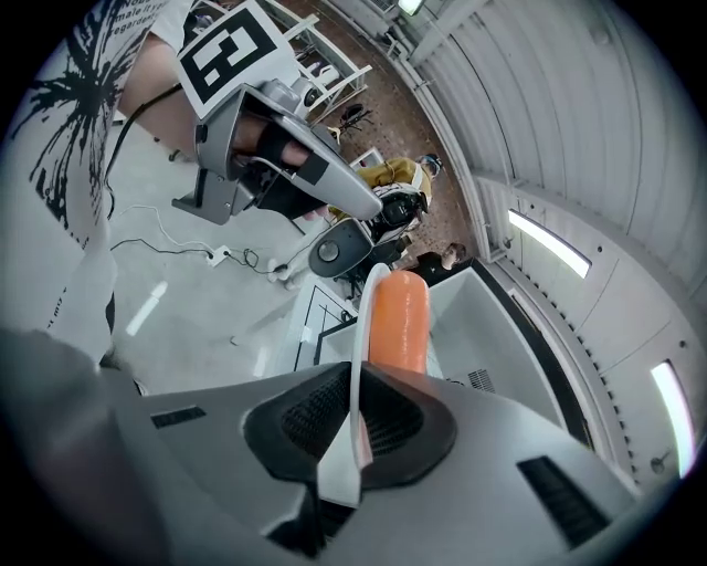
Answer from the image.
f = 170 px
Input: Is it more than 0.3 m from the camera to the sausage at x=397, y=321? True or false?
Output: False.
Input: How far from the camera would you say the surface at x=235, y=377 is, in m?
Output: Measured from the camera, the surface at x=235, y=377 is 0.796 m away.
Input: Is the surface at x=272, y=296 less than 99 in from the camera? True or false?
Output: True.
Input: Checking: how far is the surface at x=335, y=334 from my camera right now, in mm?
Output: In camera coordinates, the surface at x=335, y=334 has a depth of 434 mm.
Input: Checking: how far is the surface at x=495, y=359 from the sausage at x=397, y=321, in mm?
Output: The sausage at x=397, y=321 lies at a distance from the surface at x=495, y=359 of about 390 mm.
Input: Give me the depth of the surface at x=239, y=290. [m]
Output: The surface at x=239, y=290 appears at a camera distance of 1.122 m.
